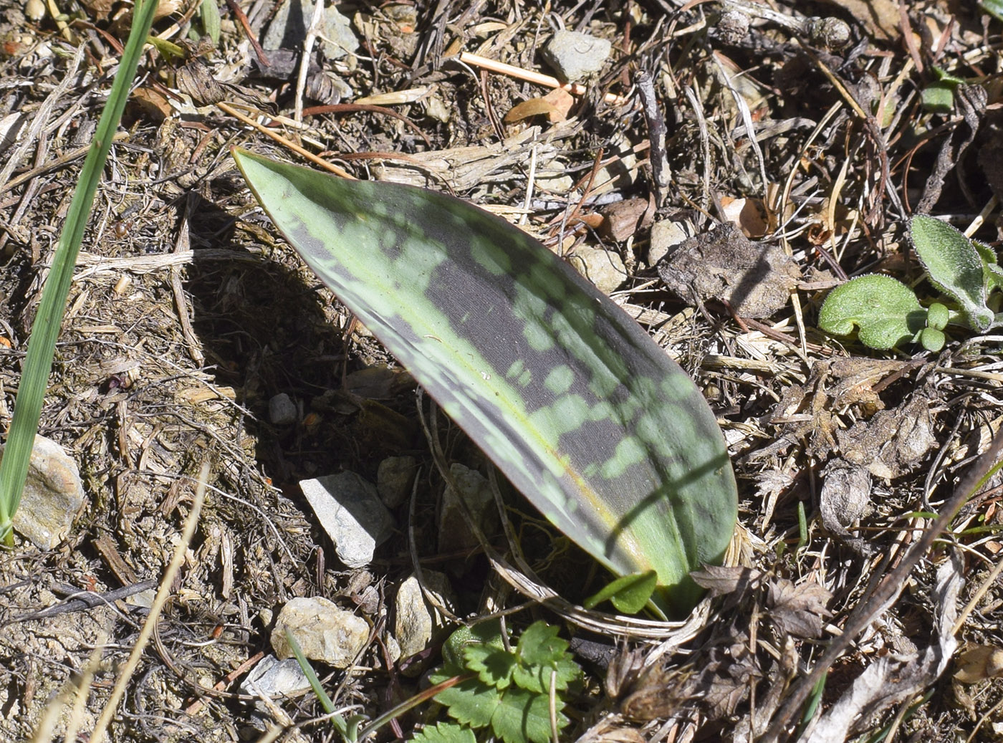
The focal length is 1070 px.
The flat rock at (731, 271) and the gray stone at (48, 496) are 12 centimeters apart.
